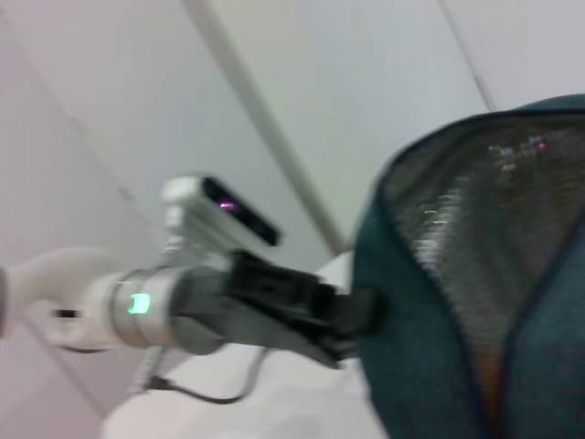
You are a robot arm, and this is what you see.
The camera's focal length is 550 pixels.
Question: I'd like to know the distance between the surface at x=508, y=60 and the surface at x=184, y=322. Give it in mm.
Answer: Approx. 412 mm.

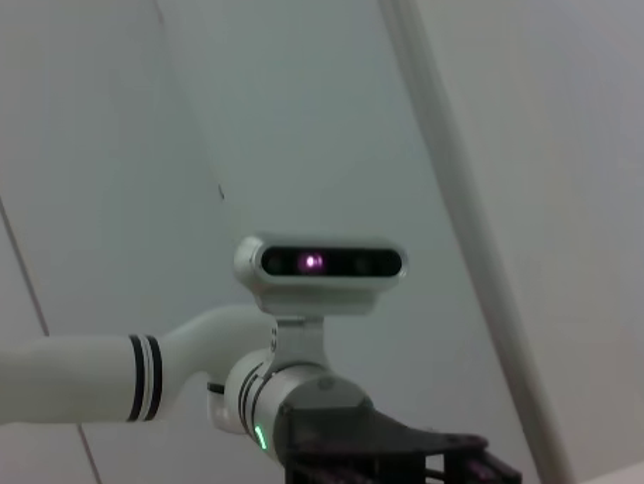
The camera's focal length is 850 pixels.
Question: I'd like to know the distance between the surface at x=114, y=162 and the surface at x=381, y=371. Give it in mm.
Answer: Approx. 517 mm.

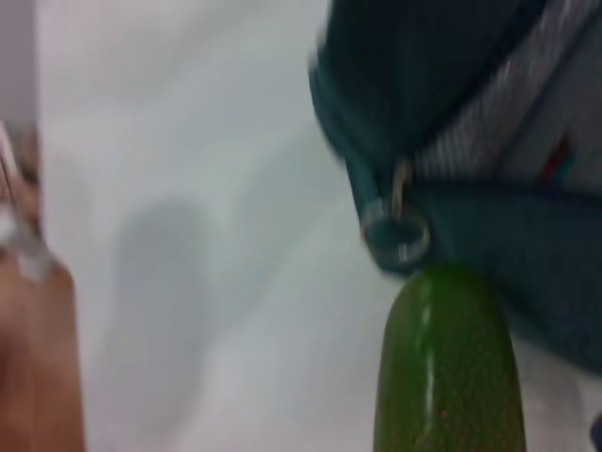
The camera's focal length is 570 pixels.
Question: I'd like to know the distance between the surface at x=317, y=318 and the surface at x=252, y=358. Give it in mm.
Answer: Approx. 50 mm.

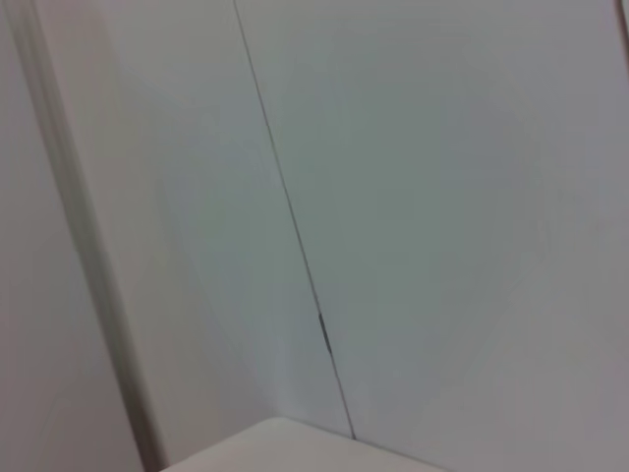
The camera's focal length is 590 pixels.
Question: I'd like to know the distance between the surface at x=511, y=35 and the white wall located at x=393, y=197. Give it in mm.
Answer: Approx. 154 mm.

